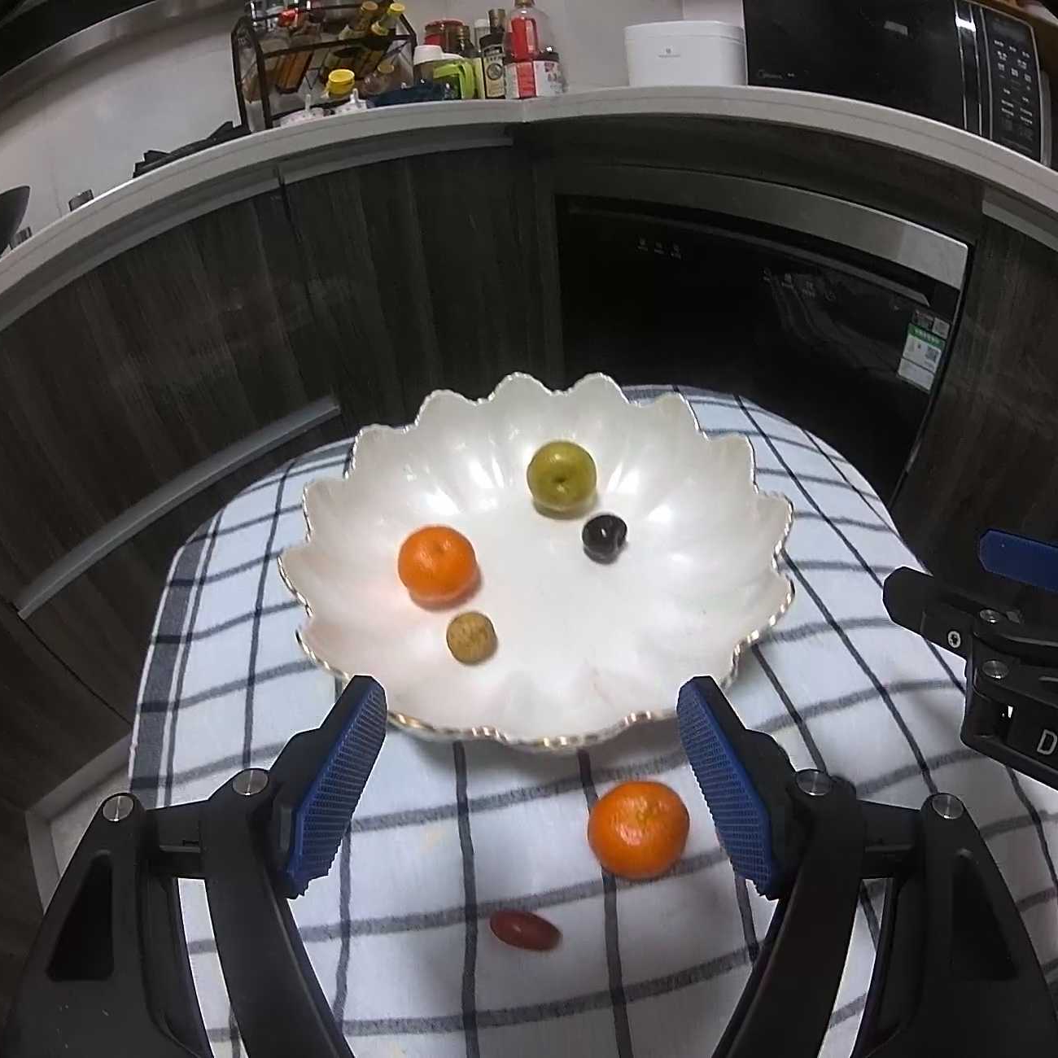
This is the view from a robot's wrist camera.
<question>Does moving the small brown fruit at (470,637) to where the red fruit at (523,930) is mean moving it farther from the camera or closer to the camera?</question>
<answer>Closer.</answer>
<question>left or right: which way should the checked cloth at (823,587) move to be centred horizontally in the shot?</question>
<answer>Left.</answer>
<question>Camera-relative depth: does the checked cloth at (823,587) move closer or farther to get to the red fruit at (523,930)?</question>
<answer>Closer.</answer>
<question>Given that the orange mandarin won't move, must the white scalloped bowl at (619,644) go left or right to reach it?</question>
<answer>Left.</answer>
